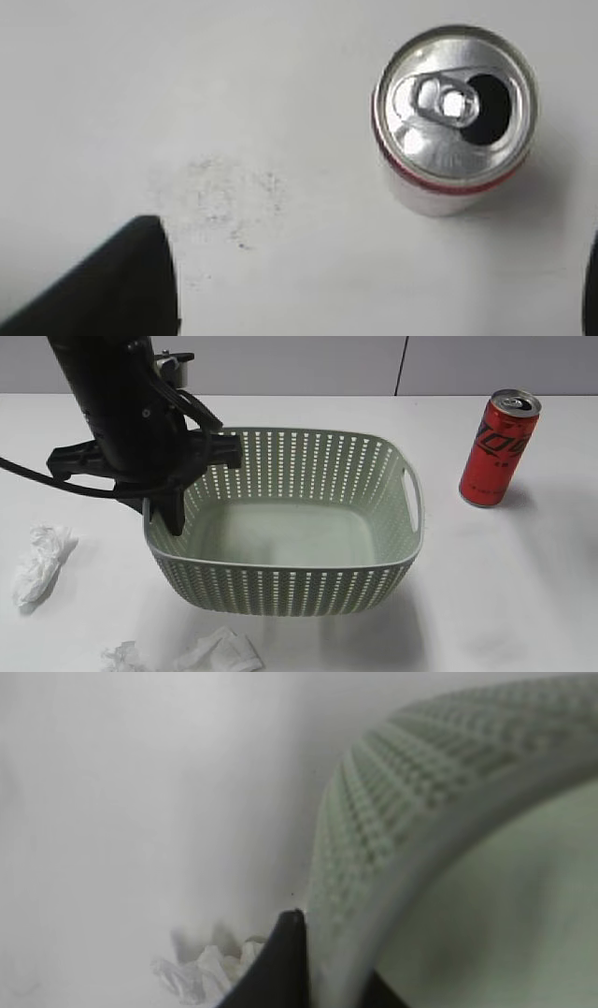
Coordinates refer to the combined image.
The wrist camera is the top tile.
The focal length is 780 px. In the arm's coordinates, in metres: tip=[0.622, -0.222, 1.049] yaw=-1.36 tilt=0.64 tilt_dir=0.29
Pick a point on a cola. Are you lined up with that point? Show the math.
Cola: pixel (455, 117)
Spot straight below the gripper: (409, 275)
Offset right in the image ≈ 0.018 m
Offset up in the image ≈ 0.048 m
Image right, in the arm's axes = (cos(yaw), sin(yaw)) = (cos(-1.36), sin(-1.36)) = (0.209, -0.978)
Image up, in the arm's axes = (-sin(yaw), cos(yaw)) = (0.978, 0.209)
Move = offset right * image right + offset up * image up = 0.018 * (0.209, -0.978) + 0.048 * (0.978, 0.209) = (0.051, -0.008) m
Target = tip + move = (0.622, -0.222) + (0.051, -0.008) = (0.673, -0.230) m
Distance to move = sqrt(0.051^2 + (-0.008)^2) = 0.052 m
Lined up (within 0.02 m)? 0.052 >= 0.02, so no
